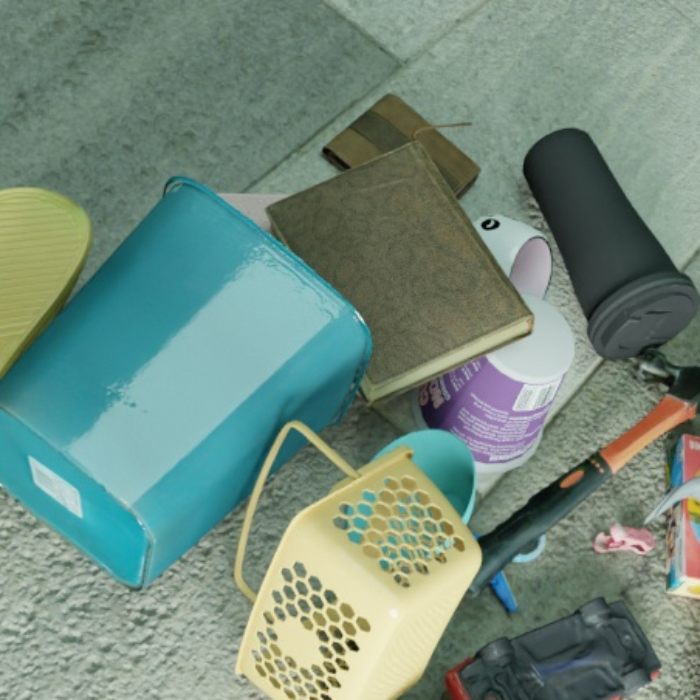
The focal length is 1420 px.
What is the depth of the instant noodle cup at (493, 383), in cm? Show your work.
Opposite edges: (427, 426), (558, 311)
True size ~ 14.6 cm
Size in pixels = sqrt((558 - 427)**2 + (426 - 311)**2) = 174 px
Depth = focal length * true size / size in pixels = 1420 * 14.6 / 174 = 119.1 cm
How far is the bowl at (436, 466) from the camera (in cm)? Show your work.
Opposite edges: (376, 452), (471, 517)
True size ~ 9.2 cm
Size in pixels = sqrt((471 - 376)**2 + (517 - 452)**2) = 115 px
Depth = focal length * true size / size in pixels = 1420 * 9.2 / 115 = 113.6 cm
